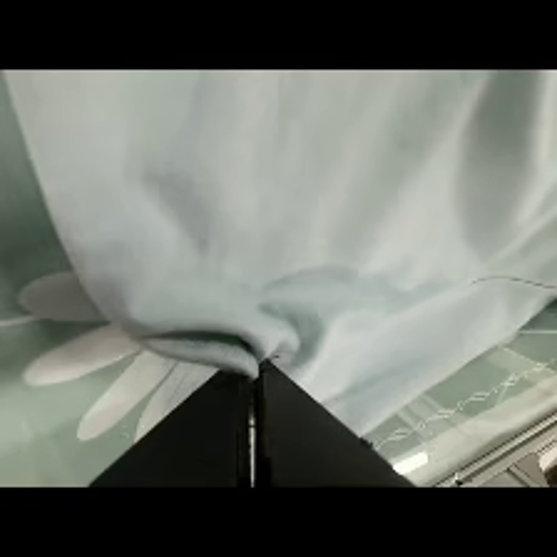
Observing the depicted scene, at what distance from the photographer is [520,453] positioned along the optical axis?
1.447 feet
